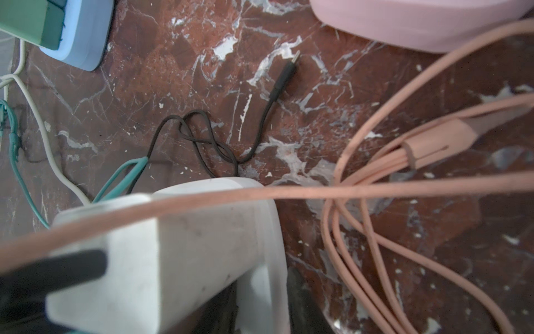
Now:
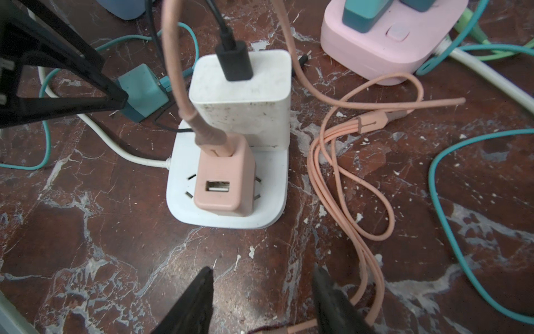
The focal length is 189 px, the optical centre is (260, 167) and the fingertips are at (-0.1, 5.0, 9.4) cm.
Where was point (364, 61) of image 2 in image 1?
[403, 21]
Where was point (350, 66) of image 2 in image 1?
[374, 36]
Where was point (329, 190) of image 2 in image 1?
[367, 282]
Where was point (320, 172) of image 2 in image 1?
[348, 250]
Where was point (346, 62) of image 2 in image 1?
[367, 32]
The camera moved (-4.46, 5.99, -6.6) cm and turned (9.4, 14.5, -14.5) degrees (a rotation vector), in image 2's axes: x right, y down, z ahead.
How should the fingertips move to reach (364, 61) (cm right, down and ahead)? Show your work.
Same point in image 1: (403, 21)
Lens distortion: small
With the camera's turn undone = (403, 21) rotated by (-9.4, -14.5, 14.5) degrees = (351, 107)
Shift in y = 107 - 61 = 46 px
Pixels from centre = 107 - 167 = -60 px
Depth = (focal length * move down - pixels from centre * move ahead) / shift = (189 * 5.99 - (-60) * (-6.6)) / 46 = (1132.11 - 396) / 46 = 736.11 / 46 = 16.0 cm
Right of the camera: about 8.9 cm
Down from the camera: about -8.5 cm
Offset = (right, down, depth) - fingertips = (8.9, -8.5, 16.0) - (-0.1, 5.0, 9.4) = (9.0, -13.5, 6.6) cm
Between the fingers? no
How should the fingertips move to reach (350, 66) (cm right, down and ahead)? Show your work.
Same point in image 1: (374, 36)
Lens distortion: small
With the camera's turn undone = (374, 36) rotated by (-9.4, -14.5, 14.5) degrees = (330, 109)
Shift in y = 109 - 66 = 43 px
Pixels from centre = 109 - 167 = -58 px
Depth = (focal length * move down - pixels from centre * move ahead) / shift = (189 * 5.99 - (-58) * (-6.6)) / 43 = (1132.11 - 382.8) / 43 = 749.31 / 43 = 17.4 cm
Right of the camera: about 8.3 cm
Down from the camera: about -8.8 cm
Offset = (right, down, depth) - fingertips = (8.3, -8.8, 17.4) - (-0.1, 5.0, 9.4) = (8.4, -13.8, 8.0) cm
Between the fingers? no
